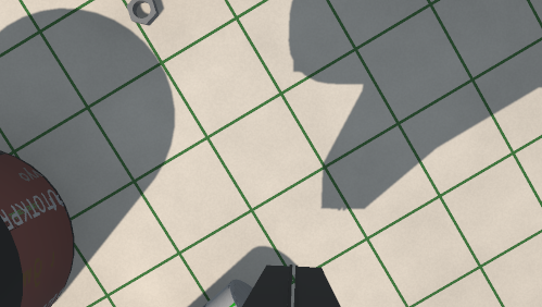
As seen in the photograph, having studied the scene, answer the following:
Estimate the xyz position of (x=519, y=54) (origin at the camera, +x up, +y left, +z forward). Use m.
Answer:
(0.038, -0.096, 0.187)

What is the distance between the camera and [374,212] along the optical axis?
19.6cm

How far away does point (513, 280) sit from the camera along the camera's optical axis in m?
0.20

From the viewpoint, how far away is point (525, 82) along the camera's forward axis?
0.619 feet

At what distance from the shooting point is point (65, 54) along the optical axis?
19.1cm

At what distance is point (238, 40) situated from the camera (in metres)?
0.19

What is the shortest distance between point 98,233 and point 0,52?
0.255ft

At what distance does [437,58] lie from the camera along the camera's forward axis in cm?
18.8

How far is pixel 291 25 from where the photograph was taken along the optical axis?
0.19 metres

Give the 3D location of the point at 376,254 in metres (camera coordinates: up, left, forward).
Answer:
(-0.040, -0.042, 0.198)

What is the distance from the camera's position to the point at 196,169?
195mm

